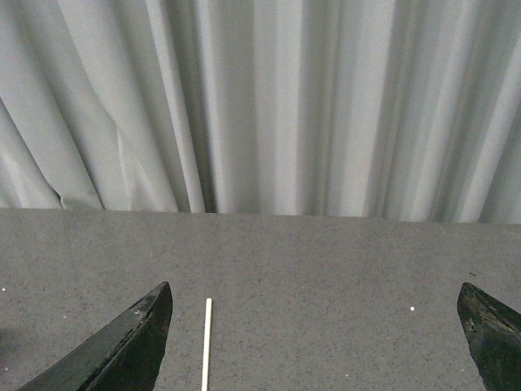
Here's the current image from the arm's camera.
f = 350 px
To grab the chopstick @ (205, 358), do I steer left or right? left
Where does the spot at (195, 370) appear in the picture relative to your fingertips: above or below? below
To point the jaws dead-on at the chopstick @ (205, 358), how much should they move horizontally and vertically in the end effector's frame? 9.5 cm left, 27.9 cm down
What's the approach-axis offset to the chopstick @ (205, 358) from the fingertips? 18.9 cm
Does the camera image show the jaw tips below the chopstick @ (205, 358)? no
